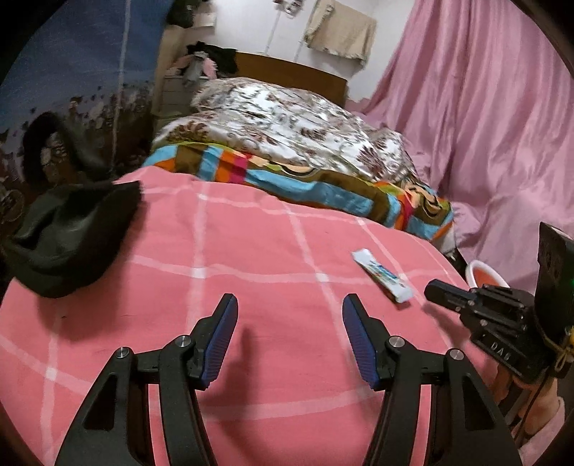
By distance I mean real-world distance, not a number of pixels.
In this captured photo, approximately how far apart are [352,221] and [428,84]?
5.011ft

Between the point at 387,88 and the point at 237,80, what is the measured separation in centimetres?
123.1

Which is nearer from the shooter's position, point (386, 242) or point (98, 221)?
point (98, 221)

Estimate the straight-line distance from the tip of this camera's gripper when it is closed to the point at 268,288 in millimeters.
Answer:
39

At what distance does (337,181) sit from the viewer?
23.88 inches

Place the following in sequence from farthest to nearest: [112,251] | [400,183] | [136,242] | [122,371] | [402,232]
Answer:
[400,183] > [402,232] > [136,242] > [112,251] > [122,371]

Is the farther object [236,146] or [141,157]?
[141,157]

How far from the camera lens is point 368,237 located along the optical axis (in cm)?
26.9

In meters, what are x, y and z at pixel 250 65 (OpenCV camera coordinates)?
(-0.381, -1.836, 1.727)

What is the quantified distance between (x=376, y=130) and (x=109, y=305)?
1463 millimetres

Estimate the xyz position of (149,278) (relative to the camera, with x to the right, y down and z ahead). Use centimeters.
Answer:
(-10.0, 2.7, 13.7)

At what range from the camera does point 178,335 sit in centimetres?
11.5

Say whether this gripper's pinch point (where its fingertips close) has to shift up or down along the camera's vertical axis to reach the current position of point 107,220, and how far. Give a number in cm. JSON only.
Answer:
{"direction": "up", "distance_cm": 5.0}

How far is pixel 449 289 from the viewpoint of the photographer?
0.525 ft

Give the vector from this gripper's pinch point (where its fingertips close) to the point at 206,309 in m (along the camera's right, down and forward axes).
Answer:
(-0.054, 0.011, 0.006)

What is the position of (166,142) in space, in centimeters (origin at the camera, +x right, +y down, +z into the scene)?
(-36.7, -29.9, 54.5)

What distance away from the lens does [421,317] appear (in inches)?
6.95

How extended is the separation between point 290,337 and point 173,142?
639 mm

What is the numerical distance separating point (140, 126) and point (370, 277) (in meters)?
1.58

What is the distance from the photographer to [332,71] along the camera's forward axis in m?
1.95

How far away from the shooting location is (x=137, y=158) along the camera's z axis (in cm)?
113.7

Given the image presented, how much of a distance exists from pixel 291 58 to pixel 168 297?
104.65 inches

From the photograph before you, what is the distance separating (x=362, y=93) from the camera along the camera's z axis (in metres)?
1.92

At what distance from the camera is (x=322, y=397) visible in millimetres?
109

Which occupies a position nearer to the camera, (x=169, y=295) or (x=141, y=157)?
(x=169, y=295)

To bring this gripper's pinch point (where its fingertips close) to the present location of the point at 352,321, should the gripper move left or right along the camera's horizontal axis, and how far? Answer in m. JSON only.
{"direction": "right", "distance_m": 0.032}

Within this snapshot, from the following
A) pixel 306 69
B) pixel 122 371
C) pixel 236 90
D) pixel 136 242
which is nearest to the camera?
pixel 122 371
